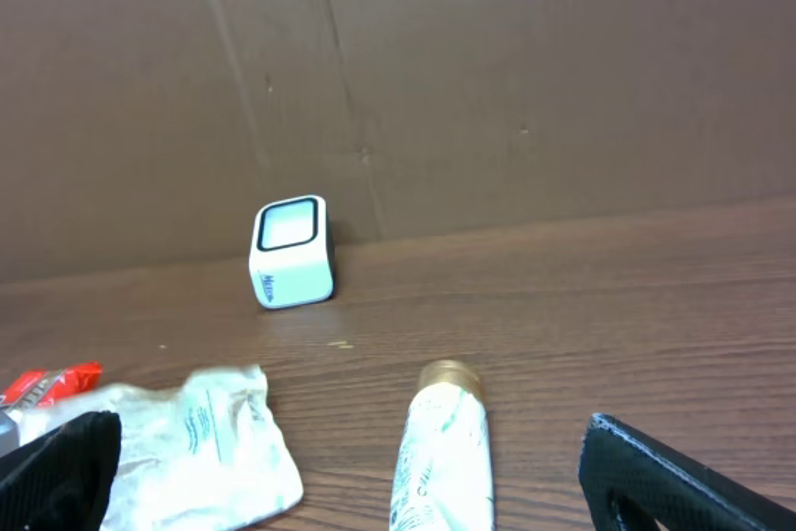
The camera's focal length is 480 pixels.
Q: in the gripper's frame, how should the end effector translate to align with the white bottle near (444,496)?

The move is 49 millimeters right and 135 millimeters down.

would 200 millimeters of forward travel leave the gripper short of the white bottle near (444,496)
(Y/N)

N.

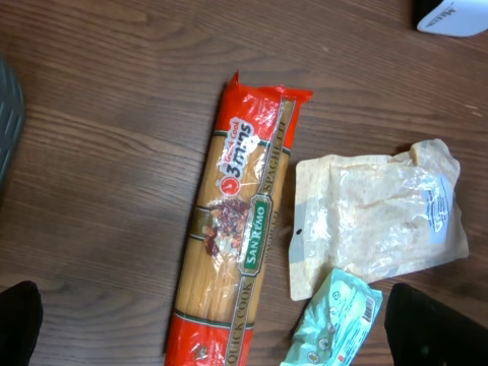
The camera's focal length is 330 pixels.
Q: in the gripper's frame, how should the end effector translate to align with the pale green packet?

The move is 138 millimeters right and 203 millimeters down.

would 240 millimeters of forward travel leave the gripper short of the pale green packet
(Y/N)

N.

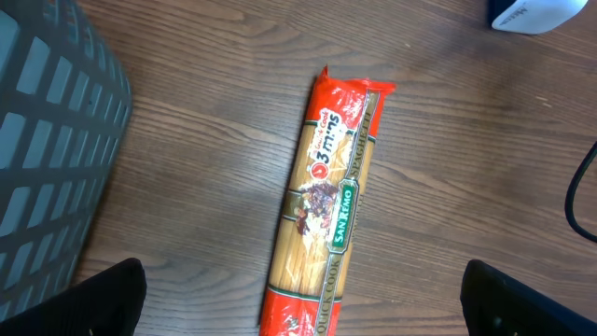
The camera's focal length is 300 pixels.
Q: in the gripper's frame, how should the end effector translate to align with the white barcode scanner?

The move is 278 millimeters right and 78 millimeters up.

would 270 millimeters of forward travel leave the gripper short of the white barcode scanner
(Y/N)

Y.

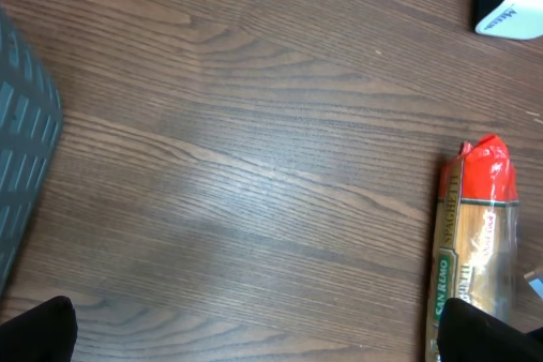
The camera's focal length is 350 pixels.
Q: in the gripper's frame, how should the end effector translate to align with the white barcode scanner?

The move is 279 millimeters right and 77 millimeters up.

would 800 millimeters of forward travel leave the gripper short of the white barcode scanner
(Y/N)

N.

